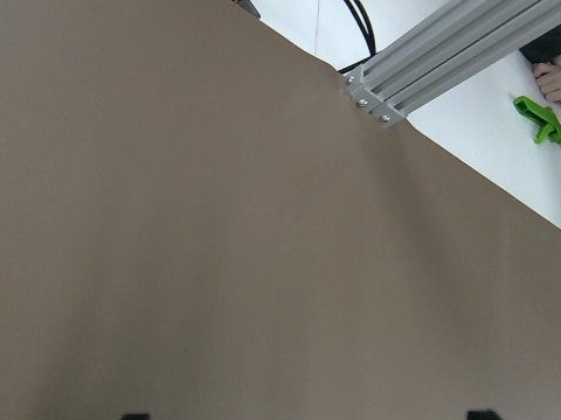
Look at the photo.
far object the spot at (482, 145) vs the spot at (397, 250): The spot at (482, 145)
the spot at (341, 322) or the spot at (258, 393) in front: The spot at (258, 393)
the spot at (185, 97) distance to camera: 0.405 m
